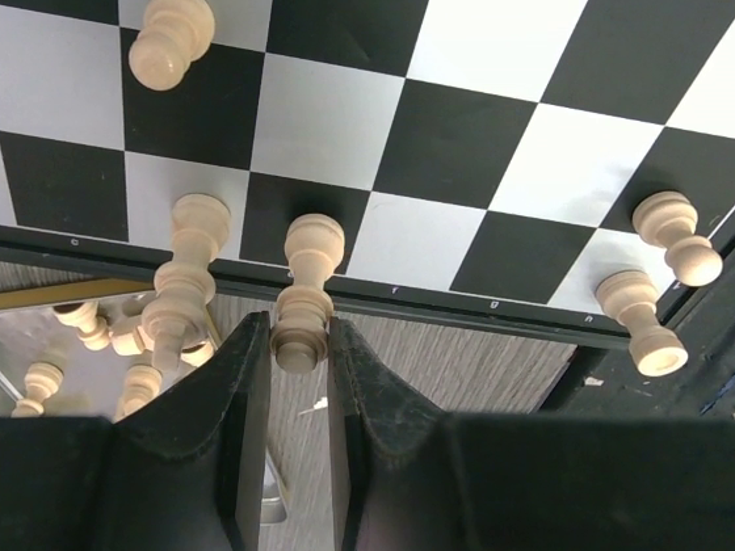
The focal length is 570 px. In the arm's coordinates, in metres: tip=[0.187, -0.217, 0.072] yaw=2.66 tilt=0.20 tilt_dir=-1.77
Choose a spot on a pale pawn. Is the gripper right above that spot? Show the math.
Pale pawn: at (314, 253)
Spot straight below the gripper: (293, 323)
Offset right in the picture ~ 0.005 m
Offset up in the picture ~ 0.007 m
Picture right, in the arm's axes = (cos(yaw), sin(yaw)) = (cos(2.66), sin(2.66)) = (-0.886, 0.463)
Picture up, in the arm's axes = (-sin(yaw), cos(yaw)) = (-0.463, -0.886)
Move = offset right * picture right + offset up * picture up = 0.005 * (-0.886, 0.463) + 0.007 * (-0.463, -0.886) = (-0.008, -0.004) m
Target = tip + move = (0.187, -0.217) + (-0.008, -0.004) = (0.179, -0.221) m
Distance to move = sqrt((-0.008)**2 + (-0.004)**2) = 0.009 m
Lined up (within 0.02 m)? 0.009 < 0.02, so yes
